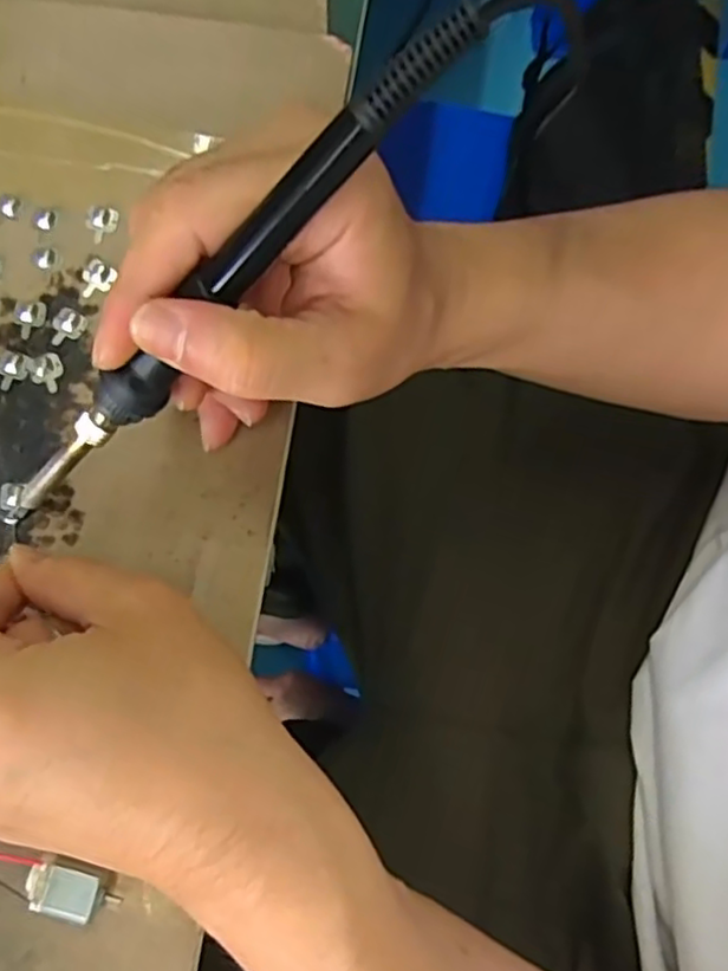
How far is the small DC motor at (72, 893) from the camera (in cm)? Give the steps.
Opposite edges: (24, 882), (104, 903)
Real size ≈ 2.8 cm
Size in pixels = √((104 - 24)² + (903 - 882)²) = 83 px
Focal length ≈ 760 px
Depth = focal length · real size / size in pixels = 760 · 2.8 / 83 = 25.6 cm
